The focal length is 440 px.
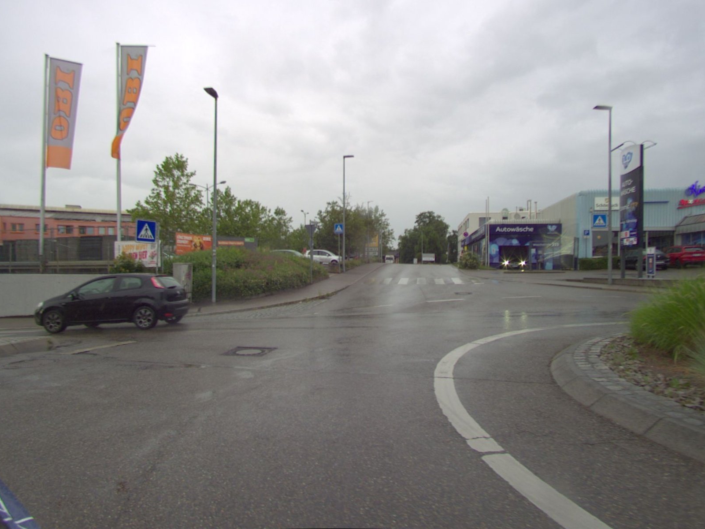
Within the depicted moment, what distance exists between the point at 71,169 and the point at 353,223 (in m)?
20.0

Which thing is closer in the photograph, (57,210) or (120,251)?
(120,251)

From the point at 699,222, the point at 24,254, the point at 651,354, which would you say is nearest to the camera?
the point at 651,354

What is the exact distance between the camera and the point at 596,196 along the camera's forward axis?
35907 mm

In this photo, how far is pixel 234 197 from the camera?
5198 cm

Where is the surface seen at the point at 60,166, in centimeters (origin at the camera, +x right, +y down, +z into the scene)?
(-1185, -384, 1740)

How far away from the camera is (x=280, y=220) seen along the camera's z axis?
77.6 metres

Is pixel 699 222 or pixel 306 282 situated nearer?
pixel 306 282

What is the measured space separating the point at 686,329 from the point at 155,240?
1525cm

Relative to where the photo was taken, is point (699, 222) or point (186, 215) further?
point (186, 215)

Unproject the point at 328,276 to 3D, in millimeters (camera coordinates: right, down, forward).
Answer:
(-1459, 714, 26618)

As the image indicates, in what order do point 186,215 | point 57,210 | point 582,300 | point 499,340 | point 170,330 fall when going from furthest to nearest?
point 57,210 > point 186,215 > point 582,300 > point 170,330 > point 499,340

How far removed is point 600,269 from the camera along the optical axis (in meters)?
35.1

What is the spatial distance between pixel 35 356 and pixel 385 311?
31.3ft

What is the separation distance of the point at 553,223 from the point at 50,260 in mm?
38887

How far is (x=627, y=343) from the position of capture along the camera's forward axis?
7361mm

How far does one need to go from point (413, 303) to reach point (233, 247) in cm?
1166

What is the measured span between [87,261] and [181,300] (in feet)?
29.4

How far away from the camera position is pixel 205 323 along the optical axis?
10989 millimetres

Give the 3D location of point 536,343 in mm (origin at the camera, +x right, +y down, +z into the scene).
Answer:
(3428, 1422, 8327)

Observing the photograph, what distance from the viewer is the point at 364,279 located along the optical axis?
27.8 m

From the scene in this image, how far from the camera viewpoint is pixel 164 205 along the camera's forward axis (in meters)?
36.6

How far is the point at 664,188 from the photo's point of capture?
35.2 metres
